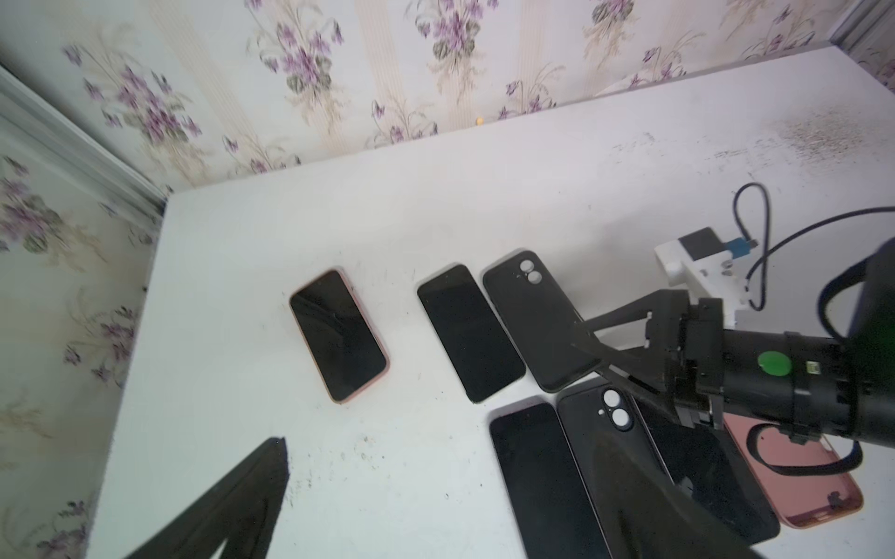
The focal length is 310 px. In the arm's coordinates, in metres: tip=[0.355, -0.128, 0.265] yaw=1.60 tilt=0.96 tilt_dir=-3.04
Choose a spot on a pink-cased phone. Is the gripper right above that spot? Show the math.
Pink-cased phone: pixel (339, 334)
Going straight down, the gripper lands at: (468, 452)
Error right in the picture ~ -0.150 m
Error up in the picture ~ 0.118 m
Picture right, in the arm's axes = (cos(yaw), sin(yaw)) = (cos(1.60), sin(1.60)) = (-0.029, 1.000)
Picture up, in the arm's axes = (-sin(yaw), cos(yaw)) = (-1.000, -0.029)
Move = error right * picture right + error up * picture up = -0.150 * (-0.029, 1.000) + 0.118 * (-1.000, -0.029) = (-0.114, -0.153) m
Target = tip + move = (0.355, -0.128) + (-0.114, -0.153) = (0.241, -0.281) m
Distance to move = sqrt((-0.114)**2 + (-0.153)**2) = 0.191 m
Lined up (within 0.02 m)? 0.191 >= 0.02, so no
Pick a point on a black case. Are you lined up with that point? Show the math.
Black case: pixel (532, 320)
Going straight down, the gripper lands at: (468, 452)
Error right in the picture ~ 0.080 m
Error up in the picture ~ 0.127 m
Picture right, in the arm's axes = (cos(yaw), sin(yaw)) = (cos(1.60), sin(1.60)) = (-0.029, 1.000)
Picture up, in the arm's axes = (-sin(yaw), cos(yaw)) = (-1.000, -0.029)
Move = error right * picture right + error up * picture up = 0.080 * (-0.029, 1.000) + 0.127 * (-1.000, -0.029) = (-0.129, 0.076) m
Target = tip + move = (0.355, -0.128) + (-0.129, 0.076) = (0.226, -0.052) m
Distance to move = sqrt((-0.129)**2 + 0.076**2) = 0.150 m
Lined up (within 0.02 m)? 0.150 >= 0.02, so no
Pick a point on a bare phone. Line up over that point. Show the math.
Bare phone: pixel (469, 334)
Going straight down, the gripper lands at: (468, 452)
Error right in the picture ~ 0.006 m
Error up in the picture ~ 0.113 m
Picture right, in the arm's axes = (cos(yaw), sin(yaw)) = (cos(1.60), sin(1.60)) = (-0.029, 1.000)
Picture up, in the arm's axes = (-sin(yaw), cos(yaw)) = (-1.000, -0.029)
Move = error right * picture right + error up * picture up = 0.006 * (-0.029, 1.000) + 0.113 * (-1.000, -0.029) = (-0.113, 0.003) m
Target = tip + move = (0.355, -0.128) + (-0.113, 0.003) = (0.242, -0.125) m
Distance to move = sqrt((-0.113)**2 + 0.003**2) = 0.113 m
Lined up already (within 0.02 m)? 0.113 >= 0.02, so no
